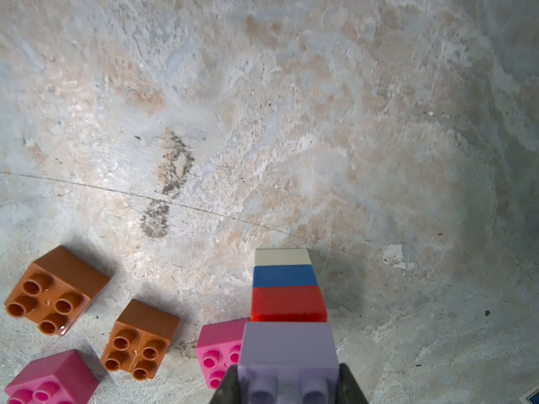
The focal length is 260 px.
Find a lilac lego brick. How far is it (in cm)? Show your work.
Location: (288, 368)
Edges: (241, 384), (336, 384)
Apparent size = 336 − 241 = 95 px
Actual size ≈ 3.0 cm
Distance = focal length × actual size / apparent size = 260 × 3.0 / 95 = 8.2 cm
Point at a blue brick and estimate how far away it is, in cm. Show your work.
Location: (269, 276)
Edges: (253, 277), (314, 275)
Apparent size = √((314 − 253)² + (277 − 275)²) = 61 px
Actual size ≈ 3.0 cm
Distance = focal length × actual size / apparent size = 260 × 3.0 / 61 = 12.8 cm
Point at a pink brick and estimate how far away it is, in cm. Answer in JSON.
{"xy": [54, 386], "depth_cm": 15.5}
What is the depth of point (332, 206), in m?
0.150
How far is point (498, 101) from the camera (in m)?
0.138
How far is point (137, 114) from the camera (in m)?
0.126
